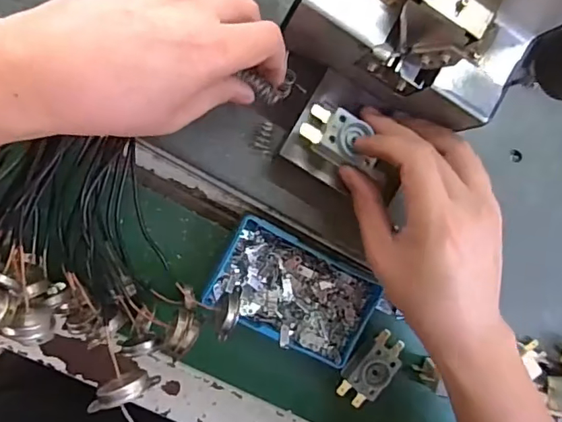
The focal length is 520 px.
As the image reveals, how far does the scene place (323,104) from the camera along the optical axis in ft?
1.084

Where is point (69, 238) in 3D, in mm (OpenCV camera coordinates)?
(-133, 17, 325)

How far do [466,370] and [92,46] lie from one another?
25.6 cm

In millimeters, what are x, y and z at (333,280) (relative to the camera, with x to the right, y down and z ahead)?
(39, 51, 379)

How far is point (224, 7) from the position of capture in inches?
10.28

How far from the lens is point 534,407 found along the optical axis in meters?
0.307

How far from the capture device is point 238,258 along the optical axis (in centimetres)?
36.4

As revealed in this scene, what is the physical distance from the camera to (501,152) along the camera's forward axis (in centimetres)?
38.5

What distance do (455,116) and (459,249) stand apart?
0.278 feet

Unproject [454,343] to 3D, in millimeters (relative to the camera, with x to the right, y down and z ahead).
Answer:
(97, 74, 291)

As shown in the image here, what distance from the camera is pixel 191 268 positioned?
37.5 centimetres

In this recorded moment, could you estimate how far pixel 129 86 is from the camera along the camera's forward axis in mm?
232

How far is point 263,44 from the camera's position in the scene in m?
0.266

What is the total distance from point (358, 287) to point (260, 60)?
0.187 meters

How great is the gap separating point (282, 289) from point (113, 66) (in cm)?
20.4

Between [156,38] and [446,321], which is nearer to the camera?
[156,38]

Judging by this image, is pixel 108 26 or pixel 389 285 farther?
pixel 389 285

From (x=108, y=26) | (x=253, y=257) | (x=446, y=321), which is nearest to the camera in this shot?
(x=108, y=26)

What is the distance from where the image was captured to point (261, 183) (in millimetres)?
353

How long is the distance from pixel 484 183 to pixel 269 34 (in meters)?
0.151

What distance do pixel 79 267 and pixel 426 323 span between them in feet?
0.715

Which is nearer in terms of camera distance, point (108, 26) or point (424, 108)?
point (108, 26)

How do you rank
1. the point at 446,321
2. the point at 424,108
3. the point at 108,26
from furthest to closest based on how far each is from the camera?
the point at 424,108 > the point at 446,321 > the point at 108,26
